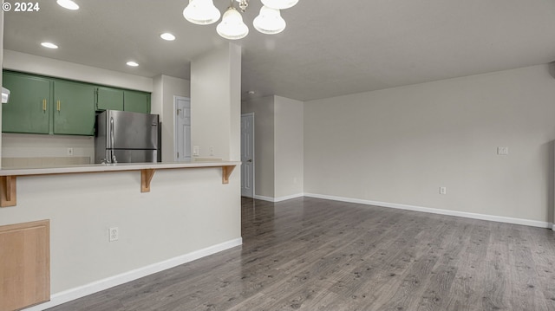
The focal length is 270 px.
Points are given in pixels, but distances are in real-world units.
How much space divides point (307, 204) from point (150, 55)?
13.0 ft

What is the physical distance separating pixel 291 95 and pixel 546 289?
16.3 feet

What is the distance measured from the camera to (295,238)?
3.60m

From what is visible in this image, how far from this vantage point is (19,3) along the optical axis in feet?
7.76

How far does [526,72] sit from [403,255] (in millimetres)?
3521

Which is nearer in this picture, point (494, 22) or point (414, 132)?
point (494, 22)

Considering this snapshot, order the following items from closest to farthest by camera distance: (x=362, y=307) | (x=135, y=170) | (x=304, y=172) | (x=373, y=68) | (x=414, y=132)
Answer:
(x=362, y=307)
(x=135, y=170)
(x=373, y=68)
(x=414, y=132)
(x=304, y=172)

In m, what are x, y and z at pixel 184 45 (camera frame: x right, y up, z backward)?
(-1.10, 1.30, -3.22)

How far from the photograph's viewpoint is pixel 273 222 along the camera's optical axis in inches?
174

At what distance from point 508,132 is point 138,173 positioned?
5.25m

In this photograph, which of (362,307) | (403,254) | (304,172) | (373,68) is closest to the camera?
(362,307)

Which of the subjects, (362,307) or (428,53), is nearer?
(362,307)

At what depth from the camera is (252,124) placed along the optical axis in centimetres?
655

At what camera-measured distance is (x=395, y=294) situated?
2.21 metres

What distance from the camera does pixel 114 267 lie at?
2.38 metres

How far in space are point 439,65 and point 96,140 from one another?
17.1 ft

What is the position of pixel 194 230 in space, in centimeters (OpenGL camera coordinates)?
(-89, -81, -295)

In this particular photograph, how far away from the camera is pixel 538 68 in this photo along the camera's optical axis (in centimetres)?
405

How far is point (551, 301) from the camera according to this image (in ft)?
6.95

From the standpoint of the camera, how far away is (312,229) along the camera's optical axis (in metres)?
4.02

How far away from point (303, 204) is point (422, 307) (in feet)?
12.4

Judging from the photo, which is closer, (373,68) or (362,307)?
(362,307)

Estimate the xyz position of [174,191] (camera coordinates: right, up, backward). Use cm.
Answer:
(-105, -37, -280)
